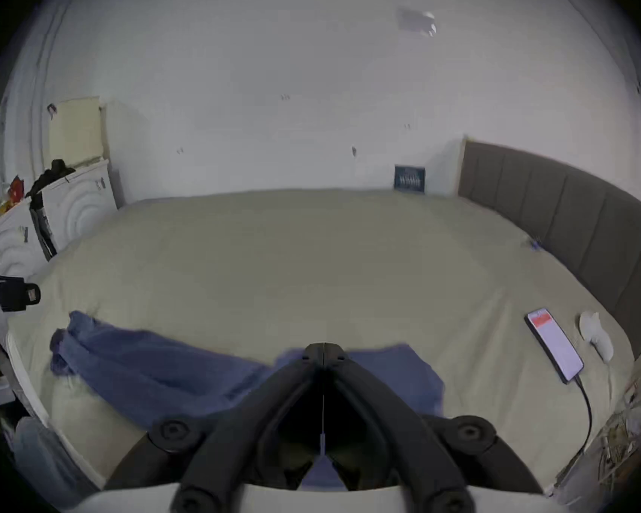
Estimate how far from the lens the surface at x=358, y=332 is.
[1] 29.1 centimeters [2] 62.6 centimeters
1
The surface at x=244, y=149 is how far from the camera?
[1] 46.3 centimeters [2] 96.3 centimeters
2
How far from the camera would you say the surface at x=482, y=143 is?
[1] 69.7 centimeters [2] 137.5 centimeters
1
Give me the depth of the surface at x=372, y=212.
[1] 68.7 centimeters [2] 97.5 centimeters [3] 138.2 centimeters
1
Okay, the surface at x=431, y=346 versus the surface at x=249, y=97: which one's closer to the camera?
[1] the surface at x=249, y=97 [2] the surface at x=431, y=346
2
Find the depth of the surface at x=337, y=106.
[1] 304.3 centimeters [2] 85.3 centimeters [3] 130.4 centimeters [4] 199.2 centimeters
2
